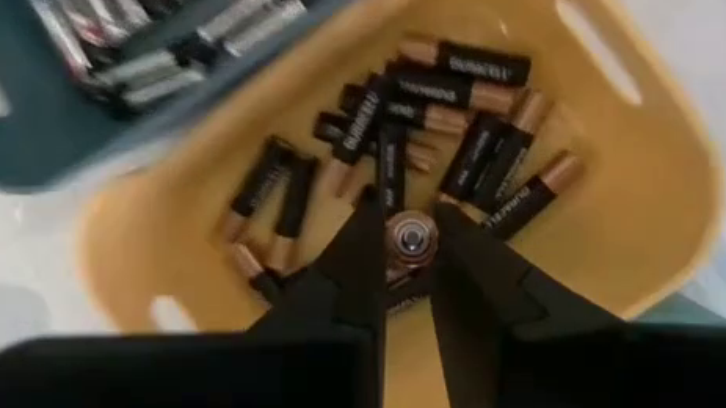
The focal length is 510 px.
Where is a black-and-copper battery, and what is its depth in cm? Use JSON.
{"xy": [494, 66], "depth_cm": 16.4}
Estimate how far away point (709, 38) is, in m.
0.162
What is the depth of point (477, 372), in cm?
7.0
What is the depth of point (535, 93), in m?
0.165
